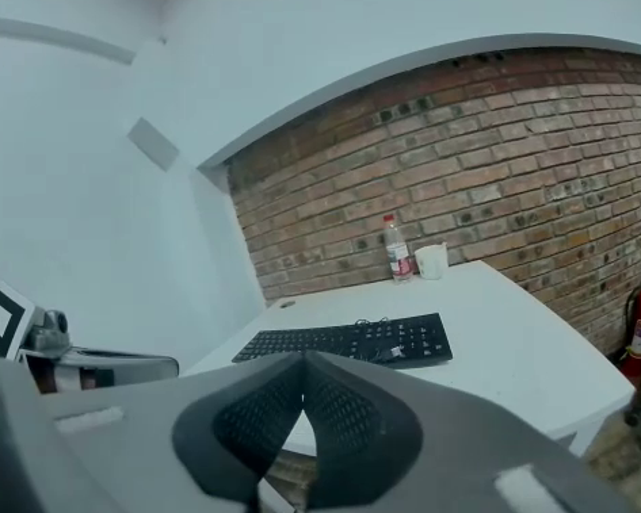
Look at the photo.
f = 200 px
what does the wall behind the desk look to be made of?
brick, reddish-brown
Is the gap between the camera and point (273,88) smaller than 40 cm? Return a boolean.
False
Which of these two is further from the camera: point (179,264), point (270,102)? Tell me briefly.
Point (179,264) is more distant.
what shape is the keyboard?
It's a long, flat rectangle.
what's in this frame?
A wrist or hand-held gripper camera view of a white desk with a black keyboard, a bottle and a white cup, in front of a brick wall.
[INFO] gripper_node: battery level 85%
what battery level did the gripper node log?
It logged a battery level of 85%.
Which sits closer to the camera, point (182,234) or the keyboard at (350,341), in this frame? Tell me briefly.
The keyboard at (350,341) is nearer the lens.
